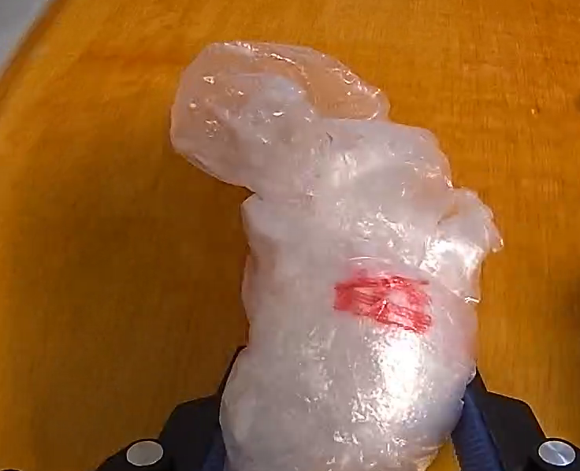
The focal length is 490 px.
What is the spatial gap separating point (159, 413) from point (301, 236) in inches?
2.98

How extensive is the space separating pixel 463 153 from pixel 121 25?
0.502 ft

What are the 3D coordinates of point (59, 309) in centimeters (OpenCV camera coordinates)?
(-7.1, 2.2, 13.5)

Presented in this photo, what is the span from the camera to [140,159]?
15.8 centimetres

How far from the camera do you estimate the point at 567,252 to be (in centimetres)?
13.7

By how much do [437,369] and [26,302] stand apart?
12.5cm

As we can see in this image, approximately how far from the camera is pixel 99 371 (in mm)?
127

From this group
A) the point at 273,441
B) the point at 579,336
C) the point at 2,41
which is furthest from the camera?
the point at 2,41

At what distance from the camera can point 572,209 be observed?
0.470 feet

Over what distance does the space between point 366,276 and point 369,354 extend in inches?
0.46

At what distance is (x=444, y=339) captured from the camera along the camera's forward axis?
0.074 metres

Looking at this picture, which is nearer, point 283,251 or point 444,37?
point 283,251

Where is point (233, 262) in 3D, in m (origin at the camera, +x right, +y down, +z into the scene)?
(-0.016, 0.008, 0.140)

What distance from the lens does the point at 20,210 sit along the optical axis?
0.152 metres

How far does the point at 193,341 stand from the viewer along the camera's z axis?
0.426ft

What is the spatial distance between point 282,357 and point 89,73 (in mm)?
160

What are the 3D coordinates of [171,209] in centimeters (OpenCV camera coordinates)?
(-3.7, -0.8, 14.9)

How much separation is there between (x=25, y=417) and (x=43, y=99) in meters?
0.122

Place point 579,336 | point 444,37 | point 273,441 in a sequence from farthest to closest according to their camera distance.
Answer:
point 444,37, point 579,336, point 273,441

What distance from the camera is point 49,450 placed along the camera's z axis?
11.7 cm

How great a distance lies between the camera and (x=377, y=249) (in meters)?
0.075

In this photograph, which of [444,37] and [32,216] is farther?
[444,37]

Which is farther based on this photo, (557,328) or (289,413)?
(557,328)
